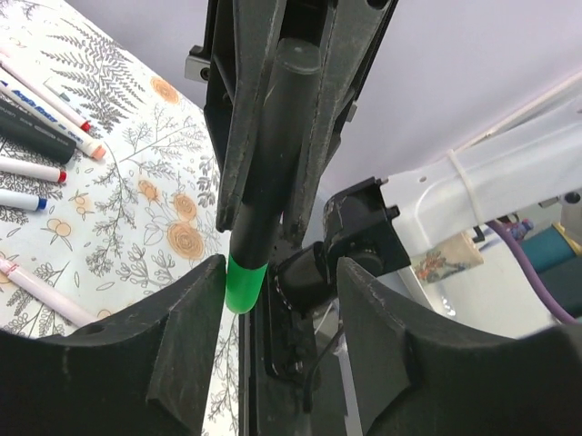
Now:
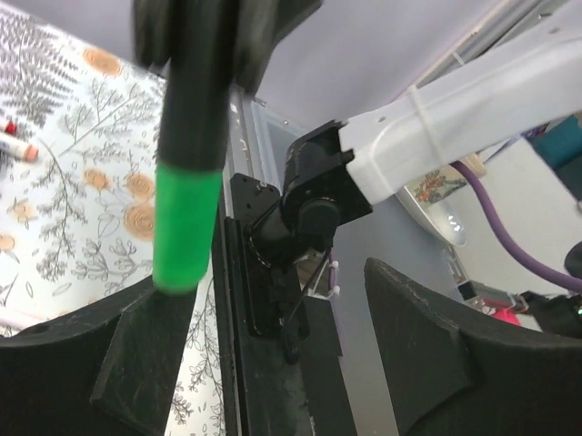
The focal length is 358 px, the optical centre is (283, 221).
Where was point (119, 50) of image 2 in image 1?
[178, 85]
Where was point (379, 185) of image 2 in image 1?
[420, 240]
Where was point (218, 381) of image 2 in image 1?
[235, 416]
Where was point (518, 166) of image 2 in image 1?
[498, 267]
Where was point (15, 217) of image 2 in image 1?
[75, 207]
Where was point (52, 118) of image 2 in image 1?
[118, 127]
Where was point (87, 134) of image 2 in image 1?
[145, 149]
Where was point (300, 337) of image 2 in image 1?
[313, 387]
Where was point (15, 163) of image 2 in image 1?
[82, 159]
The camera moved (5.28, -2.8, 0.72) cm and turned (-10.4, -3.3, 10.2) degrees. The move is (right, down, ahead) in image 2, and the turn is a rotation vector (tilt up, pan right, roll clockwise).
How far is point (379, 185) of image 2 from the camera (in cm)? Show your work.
Match in image 1: (420, 240)
Lens distortion: small
With the camera's turn undone = (420, 240) rotated by (10.4, 3.3, -10.2) degrees = (442, 147)
Shift in x = 442 - 379 = 63 px
Pixels from centre = 442 - 283 = 159 px
Depth = (focal length * move right - pixels from centre * move ahead) / shift = (358 * 5.28 - 159 * 0.72) / 63 = (1890.24 - 114.48) / 63 = 1775.76 / 63 = 28.2 cm
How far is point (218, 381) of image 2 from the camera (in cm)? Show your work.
Match in image 1: (235, 416)
Lens distortion: small
With the camera's turn undone = (235, 416) rotated by (10.4, 3.3, -10.2) degrees = (286, 341)
Shift in x = 286 - 218 = 68 px
Pixels from centre = 286 - 283 = 3 px
Depth = (focal length * move right - pixels from centre * move ahead) / shift = (358 * 5.28 - 3 * 0.72) / 68 = (1890.24 - 2.16) / 68 = 1888.08 / 68 = 27.8 cm
